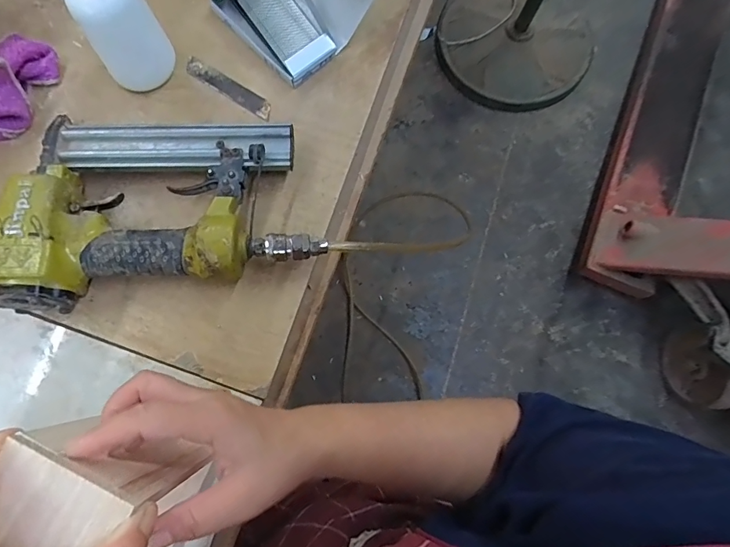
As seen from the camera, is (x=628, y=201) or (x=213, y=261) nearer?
(x=213, y=261)

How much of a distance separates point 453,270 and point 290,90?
28.80 inches

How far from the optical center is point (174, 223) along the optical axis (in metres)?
0.362

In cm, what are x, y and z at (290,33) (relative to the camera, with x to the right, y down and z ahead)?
(-7.1, -22.7, 39.5)

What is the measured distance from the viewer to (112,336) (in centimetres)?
33.7

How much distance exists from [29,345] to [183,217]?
0.168 meters

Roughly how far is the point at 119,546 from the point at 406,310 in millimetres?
886

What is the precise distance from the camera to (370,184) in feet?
3.614

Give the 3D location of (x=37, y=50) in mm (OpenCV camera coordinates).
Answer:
(-311, -212, 370)

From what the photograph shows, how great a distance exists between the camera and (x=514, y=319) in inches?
41.37

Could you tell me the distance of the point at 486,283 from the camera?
1059 millimetres

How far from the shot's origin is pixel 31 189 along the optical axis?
303 millimetres

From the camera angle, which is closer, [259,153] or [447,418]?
[447,418]

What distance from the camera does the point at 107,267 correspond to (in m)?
0.310

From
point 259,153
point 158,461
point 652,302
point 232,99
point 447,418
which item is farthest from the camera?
point 652,302

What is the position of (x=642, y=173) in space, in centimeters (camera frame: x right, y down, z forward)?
(62.0, -22.6, 103.7)

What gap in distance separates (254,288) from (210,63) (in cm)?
23.1

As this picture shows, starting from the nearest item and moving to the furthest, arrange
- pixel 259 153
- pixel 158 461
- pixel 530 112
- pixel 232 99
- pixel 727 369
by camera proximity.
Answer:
pixel 158 461, pixel 259 153, pixel 232 99, pixel 727 369, pixel 530 112

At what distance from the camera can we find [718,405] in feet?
3.066

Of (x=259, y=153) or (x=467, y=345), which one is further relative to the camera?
(x=467, y=345)

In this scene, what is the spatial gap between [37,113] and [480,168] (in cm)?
97.1

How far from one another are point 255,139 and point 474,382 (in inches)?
32.25

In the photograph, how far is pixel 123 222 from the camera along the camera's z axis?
359 mm
